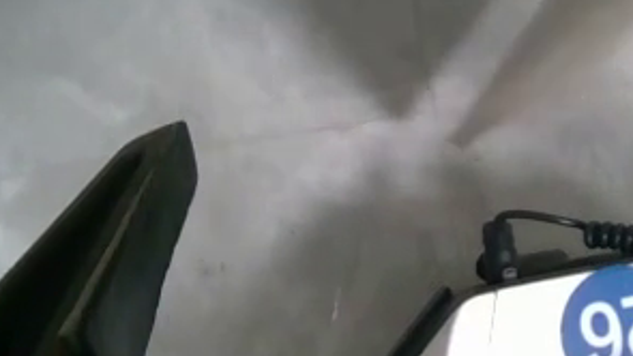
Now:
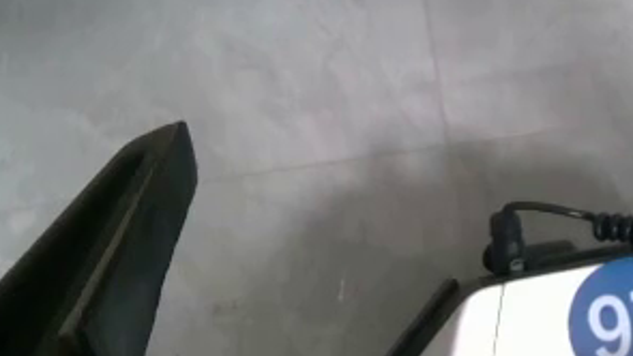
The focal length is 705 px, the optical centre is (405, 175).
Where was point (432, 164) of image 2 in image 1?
[418, 129]
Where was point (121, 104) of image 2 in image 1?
[111, 71]
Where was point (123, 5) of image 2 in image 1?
out of view
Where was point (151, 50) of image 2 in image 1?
[141, 18]
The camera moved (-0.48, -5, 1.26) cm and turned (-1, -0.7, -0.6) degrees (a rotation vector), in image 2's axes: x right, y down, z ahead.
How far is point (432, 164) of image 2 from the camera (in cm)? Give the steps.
In image 1: (418, 129)
Lens distortion: small
Corrected for the turn = (418, 129) rotated by (1, 0.7, 0.6) degrees = (427, 117)
Parallax in y = 117 - 164 = -47 px
Pixels from centre = 117 - 175 = -58 px
Depth = (focal length * move down - pixels from centre * move ahead) / parallax = (705 * (-5) - (-58) * 1.26) / (-47) = (-3525 - (-73.08)) / (-47) = -3451.92 / (-47) = 73.4 cm
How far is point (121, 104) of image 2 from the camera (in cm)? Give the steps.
In image 1: (111, 71)
Lens distortion: small
Corrected for the turn = (111, 71) rotated by (1, 0.7, 0.6) degrees = (121, 56)
Parallax in y = 56 - 104 = -48 px
Pixels from centre = 56 - 175 = -119 px
Depth = (focal length * move down - pixels from centre * move ahead) / parallax = (705 * (-5) - (-119) * 1.26) / (-48) = (-3525 - (-149.94)) / (-48) = -3375.06 / (-48) = 70.3 cm
